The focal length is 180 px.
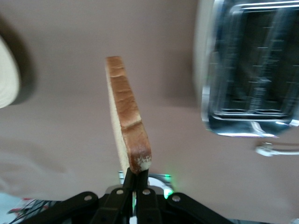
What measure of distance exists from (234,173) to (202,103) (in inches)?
17.88

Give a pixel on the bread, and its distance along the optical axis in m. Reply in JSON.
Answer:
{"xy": [124, 116], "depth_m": 0.154}

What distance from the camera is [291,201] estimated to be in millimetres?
680

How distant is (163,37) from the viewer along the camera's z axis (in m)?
0.400

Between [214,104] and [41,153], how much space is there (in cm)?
67.1

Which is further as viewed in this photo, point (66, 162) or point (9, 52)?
point (66, 162)

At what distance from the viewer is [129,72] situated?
456mm

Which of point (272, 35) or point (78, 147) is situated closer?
point (272, 35)

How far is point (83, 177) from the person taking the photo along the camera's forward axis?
738 millimetres

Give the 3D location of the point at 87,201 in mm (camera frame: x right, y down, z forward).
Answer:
(-37, 52, 105)

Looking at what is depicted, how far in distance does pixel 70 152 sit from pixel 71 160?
0.147 ft

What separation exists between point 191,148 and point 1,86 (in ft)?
1.819

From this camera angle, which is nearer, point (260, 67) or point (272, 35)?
point (272, 35)

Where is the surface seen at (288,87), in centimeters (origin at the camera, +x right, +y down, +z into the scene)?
(20.3, -3.7, 26.3)

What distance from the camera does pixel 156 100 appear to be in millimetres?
495

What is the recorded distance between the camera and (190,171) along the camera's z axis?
0.645 m

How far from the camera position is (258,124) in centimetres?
29.2

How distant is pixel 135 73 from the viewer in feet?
1.497
